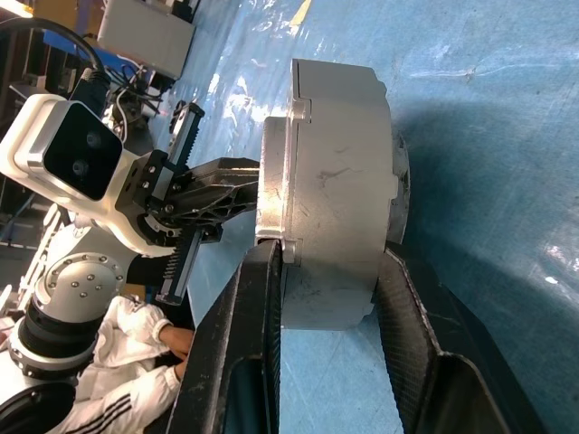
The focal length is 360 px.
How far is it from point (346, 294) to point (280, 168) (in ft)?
0.121

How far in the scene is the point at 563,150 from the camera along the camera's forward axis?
3.62 inches

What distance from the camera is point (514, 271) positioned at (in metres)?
0.096

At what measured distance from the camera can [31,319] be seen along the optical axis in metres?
0.265

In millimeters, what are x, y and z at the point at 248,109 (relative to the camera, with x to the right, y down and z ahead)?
(-34, -99, 324)

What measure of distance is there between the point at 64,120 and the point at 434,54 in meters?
0.167

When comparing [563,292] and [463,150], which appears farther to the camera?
[463,150]

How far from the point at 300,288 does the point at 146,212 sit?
0.459 feet

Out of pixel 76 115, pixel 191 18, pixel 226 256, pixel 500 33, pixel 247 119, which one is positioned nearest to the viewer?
pixel 500 33

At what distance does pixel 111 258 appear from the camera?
25.9 centimetres

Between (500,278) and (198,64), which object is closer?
(500,278)

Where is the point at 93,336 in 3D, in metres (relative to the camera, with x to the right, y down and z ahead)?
(-0.156, 0.096, 0.289)

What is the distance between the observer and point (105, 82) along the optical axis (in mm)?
207

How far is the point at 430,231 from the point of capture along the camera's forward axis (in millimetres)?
122

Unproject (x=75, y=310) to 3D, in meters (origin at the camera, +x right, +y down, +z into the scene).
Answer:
(-0.155, 0.068, 0.263)

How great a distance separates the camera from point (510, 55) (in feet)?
0.363

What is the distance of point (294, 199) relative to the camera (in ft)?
0.284

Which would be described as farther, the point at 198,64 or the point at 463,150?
the point at 198,64

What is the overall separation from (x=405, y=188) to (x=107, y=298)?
0.249m

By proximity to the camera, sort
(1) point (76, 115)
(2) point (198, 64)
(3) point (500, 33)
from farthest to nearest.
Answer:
(2) point (198, 64), (1) point (76, 115), (3) point (500, 33)

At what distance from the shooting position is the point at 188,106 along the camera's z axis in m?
0.230

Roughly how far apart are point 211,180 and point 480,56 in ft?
0.405

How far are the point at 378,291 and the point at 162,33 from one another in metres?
0.782
